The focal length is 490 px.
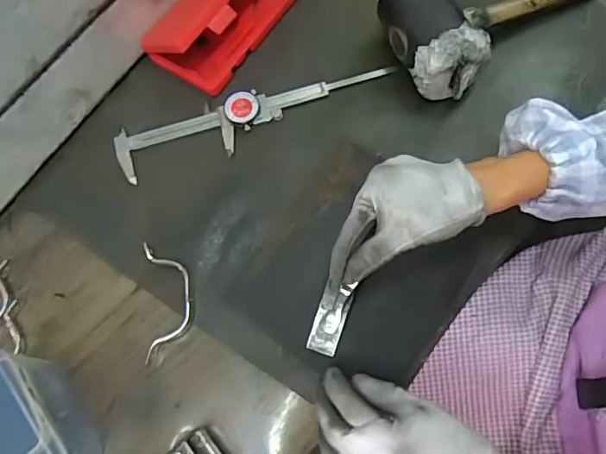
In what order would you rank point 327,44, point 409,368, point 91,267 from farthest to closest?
point 327,44 → point 91,267 → point 409,368

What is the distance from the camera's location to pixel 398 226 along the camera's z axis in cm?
35.9

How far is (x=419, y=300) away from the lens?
44.2cm

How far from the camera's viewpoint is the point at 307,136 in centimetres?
51.1

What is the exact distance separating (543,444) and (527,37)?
0.41 m

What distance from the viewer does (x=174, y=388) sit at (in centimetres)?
44.0

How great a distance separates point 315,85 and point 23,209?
1.110ft

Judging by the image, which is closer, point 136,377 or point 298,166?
point 136,377

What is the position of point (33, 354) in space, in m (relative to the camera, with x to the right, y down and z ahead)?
(-0.258, 0.122, 0.467)

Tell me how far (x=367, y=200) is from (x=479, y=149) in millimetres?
216

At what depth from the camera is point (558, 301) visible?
46.3cm

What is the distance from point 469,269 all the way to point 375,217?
0.14 meters

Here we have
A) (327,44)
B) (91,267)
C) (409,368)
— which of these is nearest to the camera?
(409,368)

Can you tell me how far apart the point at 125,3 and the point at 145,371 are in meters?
0.36

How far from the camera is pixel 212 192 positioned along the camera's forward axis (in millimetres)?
497

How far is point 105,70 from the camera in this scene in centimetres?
52.2

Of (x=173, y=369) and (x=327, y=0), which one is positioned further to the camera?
(x=327, y=0)

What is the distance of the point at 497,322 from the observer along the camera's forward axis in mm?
490

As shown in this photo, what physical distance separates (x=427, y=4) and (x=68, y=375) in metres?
0.48

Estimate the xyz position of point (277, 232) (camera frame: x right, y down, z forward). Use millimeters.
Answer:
(-25, 6, 480)

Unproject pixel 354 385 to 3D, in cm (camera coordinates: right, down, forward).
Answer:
(4.1, 12.6, 38.8)

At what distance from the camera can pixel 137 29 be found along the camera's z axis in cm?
52.8
